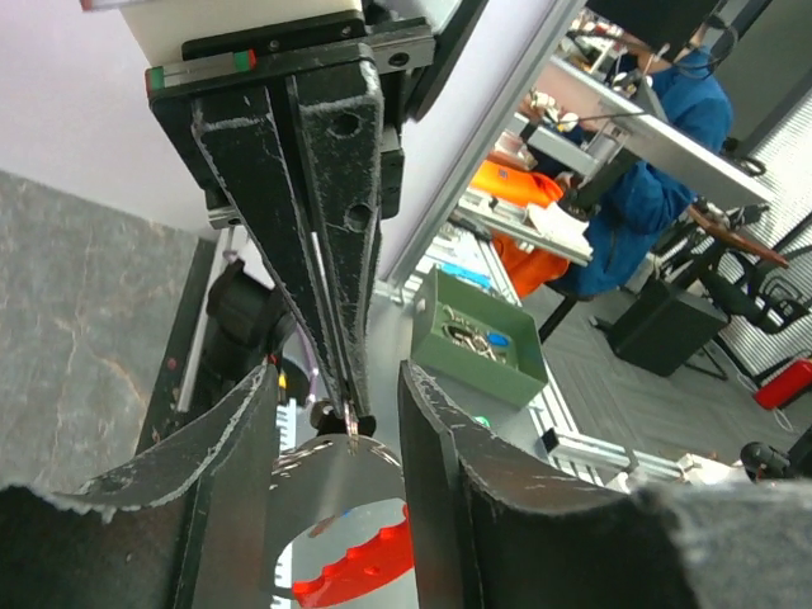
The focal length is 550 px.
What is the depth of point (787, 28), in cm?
374.7
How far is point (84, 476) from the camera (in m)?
0.470
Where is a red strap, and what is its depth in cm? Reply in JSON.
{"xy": [373, 563], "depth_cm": 24.5}
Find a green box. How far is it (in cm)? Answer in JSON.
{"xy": [511, 379], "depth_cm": 78.6}
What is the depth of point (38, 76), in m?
0.701
